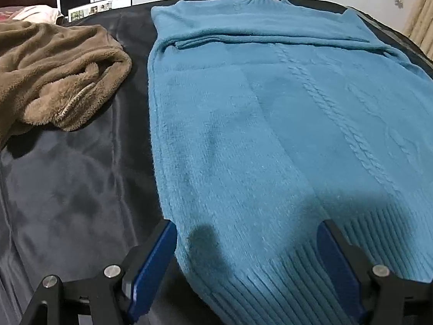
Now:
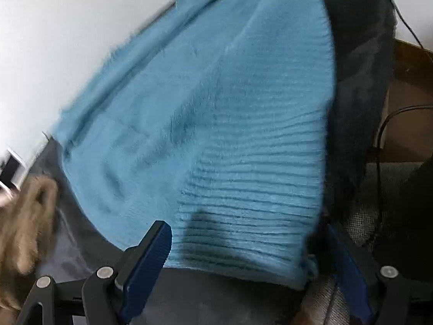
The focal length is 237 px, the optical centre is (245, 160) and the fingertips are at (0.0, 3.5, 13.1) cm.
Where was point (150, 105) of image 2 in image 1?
[287, 100]
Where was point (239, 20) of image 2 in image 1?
[397, 103]
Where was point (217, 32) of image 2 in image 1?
[374, 92]
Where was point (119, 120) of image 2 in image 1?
[247, 78]
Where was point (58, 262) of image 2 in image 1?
[81, 152]
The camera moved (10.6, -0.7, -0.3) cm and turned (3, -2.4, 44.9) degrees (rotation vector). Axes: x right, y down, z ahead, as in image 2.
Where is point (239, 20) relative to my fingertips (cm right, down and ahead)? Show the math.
Match in image 1: (397, 103)
Lens distortion: too large to triangulate
Depth by eye ≈ 27.4 cm
Right of the camera ≈ -0.8 cm
Down from the camera ≈ -18.4 cm
Offset = (right, down, depth) - fingertips = (-0.8, -18.4, 27.4) - (0.0, 3.5, 13.1) = (-0.8, -21.9, 14.3) cm
If I closed now, would that point be between the fingertips? no
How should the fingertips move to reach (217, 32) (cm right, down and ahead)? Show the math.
Match in image 1: (374, 92)
Lens distortion: too large to triangulate
Depth by eye ≈ 27.9 cm
Right of the camera ≈ -3.7 cm
Down from the camera ≈ -16.9 cm
Offset = (right, down, depth) - fingertips = (-3.7, -16.9, 27.9) - (0.0, 3.5, 13.1) = (-3.7, -20.4, 14.8) cm
If I closed now, would that point be between the fingertips? no
